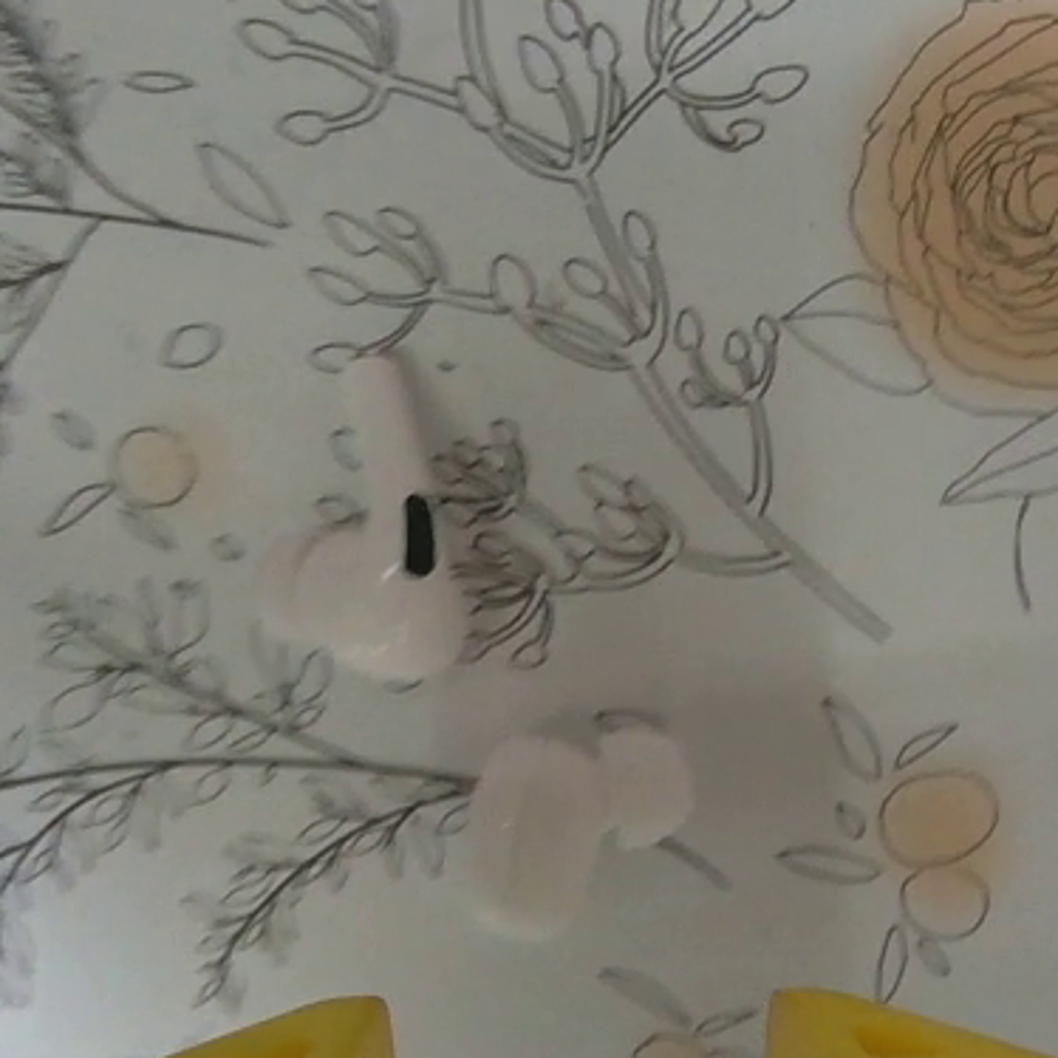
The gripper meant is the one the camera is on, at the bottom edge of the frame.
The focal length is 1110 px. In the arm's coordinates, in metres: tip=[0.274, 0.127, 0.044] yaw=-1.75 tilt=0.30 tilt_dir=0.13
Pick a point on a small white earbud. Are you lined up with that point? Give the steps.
Small white earbud: pixel (561, 816)
Going straight down, the gripper lands at: (604, 897)
Gap right in the picture ≈ -0.005 m
Gap up in the picture ≈ 0.009 m
Picture right, in the arm's axes = (cos(yaw), sin(yaw)) = (cos(-1.75), sin(-1.75)) = (-0.178, -0.984)
Picture up, in the arm's axes = (-sin(yaw), cos(yaw)) = (0.984, -0.178)
Move = gap right * picture right + gap up * picture up = -0.005 * (-0.178, -0.984) + 0.009 * (0.984, -0.178) = (0.010, 0.003) m
Target = tip + move = (0.274, 0.127) + (0.010, 0.003) = (0.284, 0.130) m
Distance to move = sqrt(0.010^2 + 0.003^2) = 0.010 m
Lined up (within 0.02 m)? 0.010 < 0.02, so yes
